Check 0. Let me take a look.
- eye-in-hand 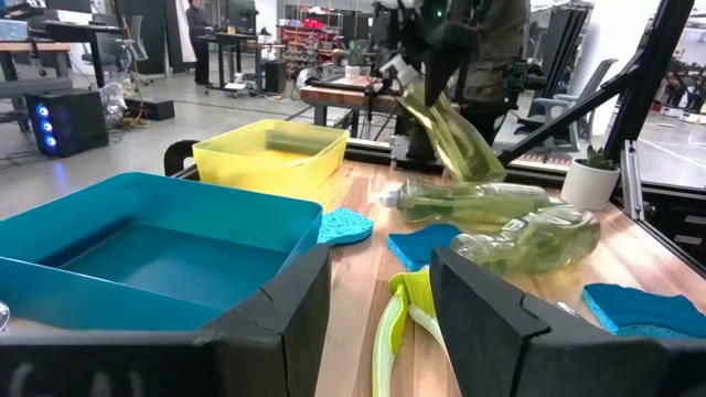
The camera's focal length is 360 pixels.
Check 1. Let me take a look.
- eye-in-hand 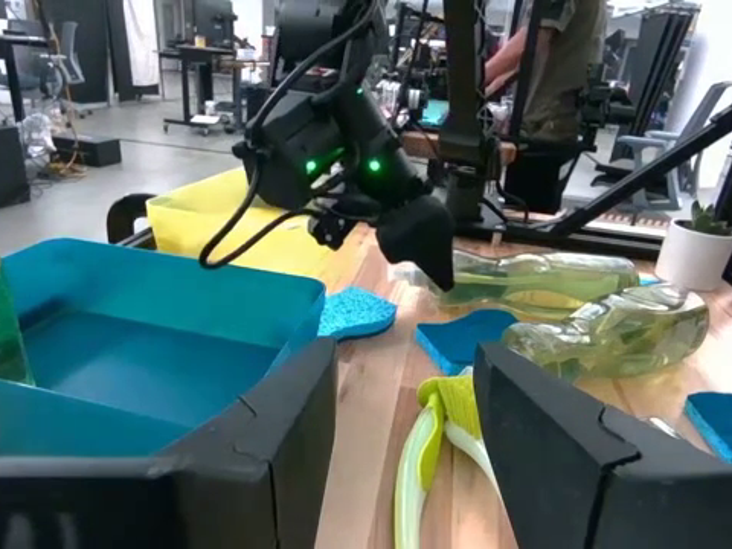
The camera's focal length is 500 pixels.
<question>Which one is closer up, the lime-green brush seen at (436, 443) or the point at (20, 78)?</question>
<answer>That's the lime-green brush seen at (436, 443).</answer>
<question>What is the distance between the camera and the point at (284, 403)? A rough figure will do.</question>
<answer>73 mm.</answer>
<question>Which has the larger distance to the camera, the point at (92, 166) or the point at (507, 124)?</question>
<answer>It's the point at (92, 166).</answer>
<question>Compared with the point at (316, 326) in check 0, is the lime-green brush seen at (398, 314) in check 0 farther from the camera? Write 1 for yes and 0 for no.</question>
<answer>1</answer>
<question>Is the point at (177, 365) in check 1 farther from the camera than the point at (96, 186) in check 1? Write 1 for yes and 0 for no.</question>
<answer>0</answer>
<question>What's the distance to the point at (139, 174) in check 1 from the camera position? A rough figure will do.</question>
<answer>The depth is 3737 mm.</answer>
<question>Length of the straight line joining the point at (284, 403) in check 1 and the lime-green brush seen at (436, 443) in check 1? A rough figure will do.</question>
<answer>Straight line: 261 mm.</answer>
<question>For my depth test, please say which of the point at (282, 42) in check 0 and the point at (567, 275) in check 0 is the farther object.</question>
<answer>I'd go with the point at (282, 42) in check 0.</answer>
